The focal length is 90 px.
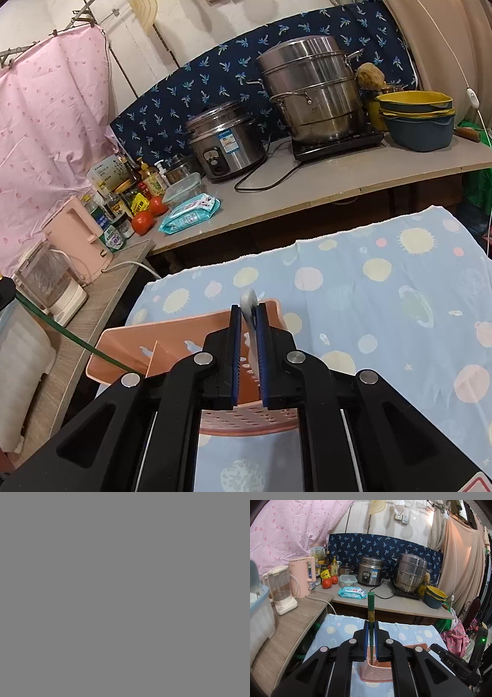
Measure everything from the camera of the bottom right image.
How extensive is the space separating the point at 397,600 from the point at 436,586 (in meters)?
0.697

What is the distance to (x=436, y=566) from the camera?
0.900 meters

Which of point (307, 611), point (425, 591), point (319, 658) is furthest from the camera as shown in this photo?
point (425, 591)

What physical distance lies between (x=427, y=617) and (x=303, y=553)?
1.295 meters

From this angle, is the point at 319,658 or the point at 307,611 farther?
the point at 307,611

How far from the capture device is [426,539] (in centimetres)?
92.3

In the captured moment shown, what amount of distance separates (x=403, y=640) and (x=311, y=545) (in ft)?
3.680

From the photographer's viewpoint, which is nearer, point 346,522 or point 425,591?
point 425,591

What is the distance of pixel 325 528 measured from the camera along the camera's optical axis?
28.08 inches

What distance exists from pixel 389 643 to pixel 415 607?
690mm

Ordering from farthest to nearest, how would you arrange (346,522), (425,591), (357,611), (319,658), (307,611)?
(346,522) > (425,591) > (357,611) > (307,611) > (319,658)

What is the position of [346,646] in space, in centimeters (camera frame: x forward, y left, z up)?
(6.7, 2.0, -3.8)

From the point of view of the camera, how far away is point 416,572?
70.0 centimetres

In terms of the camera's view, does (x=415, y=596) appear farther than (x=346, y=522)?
No

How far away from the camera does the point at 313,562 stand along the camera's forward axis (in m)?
0.446

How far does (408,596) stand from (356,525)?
104.0cm

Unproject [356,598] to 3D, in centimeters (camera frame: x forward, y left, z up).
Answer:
(64.8, 10.0, 0.1)

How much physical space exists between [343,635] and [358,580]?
23.04 inches

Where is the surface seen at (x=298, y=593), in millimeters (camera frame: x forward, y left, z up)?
(453, 451, 30)

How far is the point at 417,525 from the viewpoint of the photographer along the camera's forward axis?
2.773 ft

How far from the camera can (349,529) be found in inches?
36.85

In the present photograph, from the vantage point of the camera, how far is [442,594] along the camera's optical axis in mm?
719

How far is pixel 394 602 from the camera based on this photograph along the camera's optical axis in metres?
0.700
